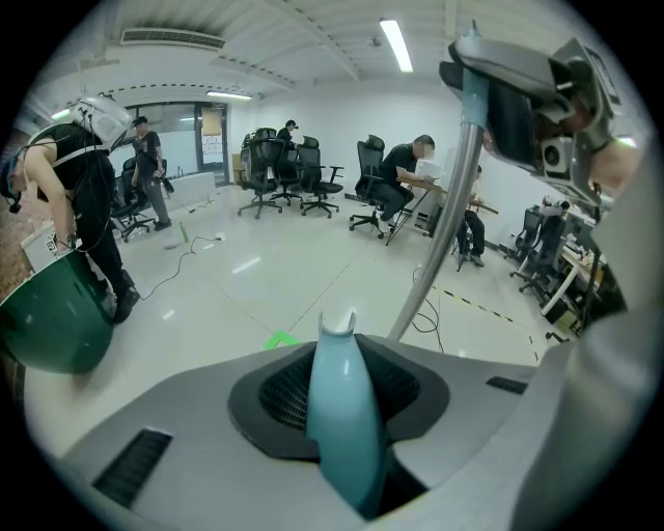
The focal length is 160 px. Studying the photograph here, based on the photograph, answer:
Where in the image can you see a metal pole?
(437, 240)

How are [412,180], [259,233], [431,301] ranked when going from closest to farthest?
[431,301], [412,180], [259,233]

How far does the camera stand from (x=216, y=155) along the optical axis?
3375mm

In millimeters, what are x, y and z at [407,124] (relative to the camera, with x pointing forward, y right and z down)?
(2163, 1353, -2525)

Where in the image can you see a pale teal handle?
[341, 415]

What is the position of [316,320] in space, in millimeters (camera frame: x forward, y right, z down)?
(840, -93, 333)

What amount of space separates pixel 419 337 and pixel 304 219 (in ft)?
6.147

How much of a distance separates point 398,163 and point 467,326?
5.078ft

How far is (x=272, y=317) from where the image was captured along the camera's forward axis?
81.7 centimetres

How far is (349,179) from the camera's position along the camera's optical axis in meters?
3.229

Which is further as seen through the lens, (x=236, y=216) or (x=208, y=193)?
(x=208, y=193)

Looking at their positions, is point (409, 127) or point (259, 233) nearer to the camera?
point (259, 233)

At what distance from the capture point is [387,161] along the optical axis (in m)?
1.403

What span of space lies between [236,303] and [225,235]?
103.5 cm

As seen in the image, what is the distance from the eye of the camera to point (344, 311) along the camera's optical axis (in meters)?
0.917

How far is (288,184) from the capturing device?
246.9cm

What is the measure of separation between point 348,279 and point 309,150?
2.042m

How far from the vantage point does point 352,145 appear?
2.811 m

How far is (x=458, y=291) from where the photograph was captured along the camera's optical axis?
45.54 inches
